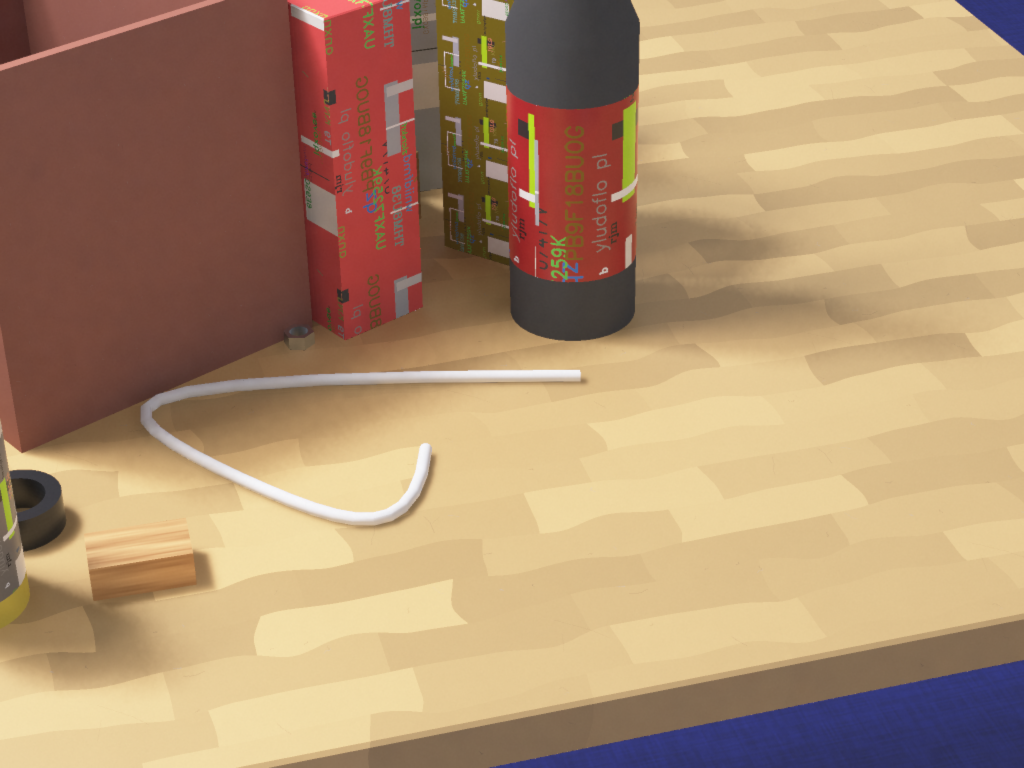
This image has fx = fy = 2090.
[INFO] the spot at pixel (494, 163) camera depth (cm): 129
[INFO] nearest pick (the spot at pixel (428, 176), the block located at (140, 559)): block located at (140, 559)
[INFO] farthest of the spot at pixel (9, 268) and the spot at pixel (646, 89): spot at pixel (646, 89)
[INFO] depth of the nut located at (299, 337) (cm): 124
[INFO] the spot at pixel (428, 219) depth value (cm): 138
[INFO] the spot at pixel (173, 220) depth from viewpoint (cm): 116
